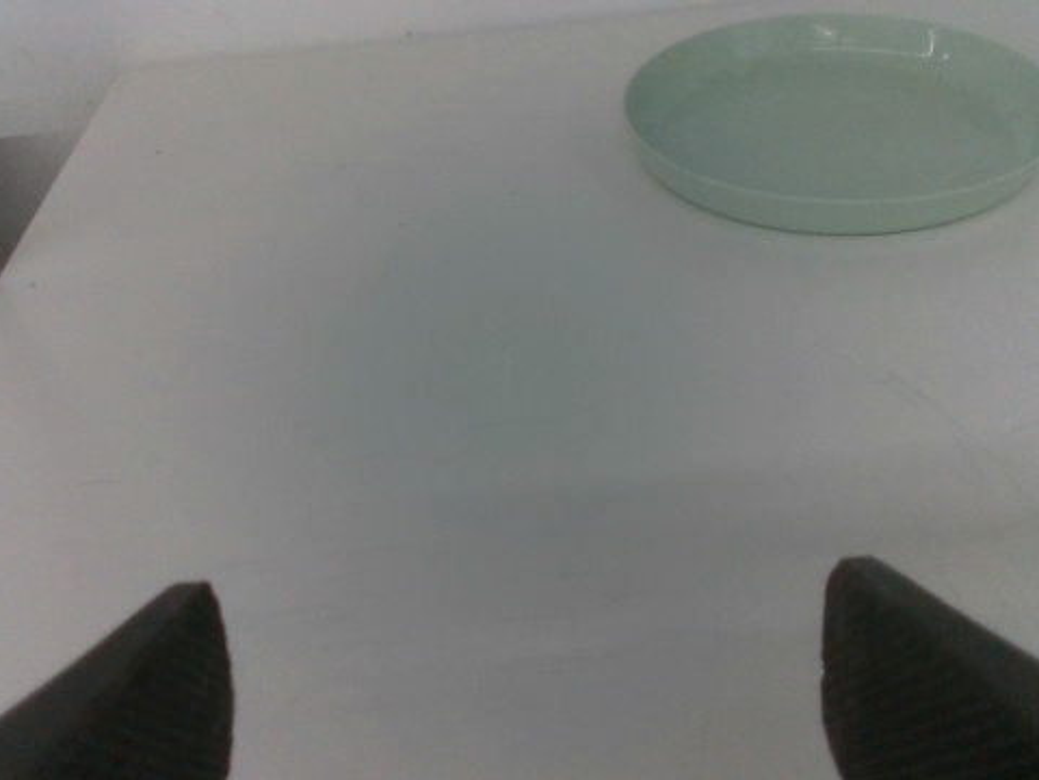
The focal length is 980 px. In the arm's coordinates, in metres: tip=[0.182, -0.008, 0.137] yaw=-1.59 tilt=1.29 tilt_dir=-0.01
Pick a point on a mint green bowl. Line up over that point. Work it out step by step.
Mint green bowl: at (845, 126)
Spot straight below the gripper: below the image
Gap right in the image ≈ 0.149 m
Gap up in the image ≈ 0.347 m
Image right, in the arm's axes = (cos(yaw), sin(yaw)) = (cos(-1.59), sin(-1.59)) = (-0.019, -1.000)
Image up, in the arm's axes = (-sin(yaw), cos(yaw)) = (1.000, -0.019)
Move = gap right · image right + gap up · image up = 0.149 · (-0.019, -1.000) + 0.347 · (1.000, -0.019) = (0.344, -0.156) m
Goal = tip + move = (0.182, -0.008) + (0.344, -0.156) = (0.526, -0.164) m
Distance to move = √(0.344² + (-0.156)²) = 0.378 m
Lined up before the move (within 0.02 m)? 0.378 ≥ 0.02, so no
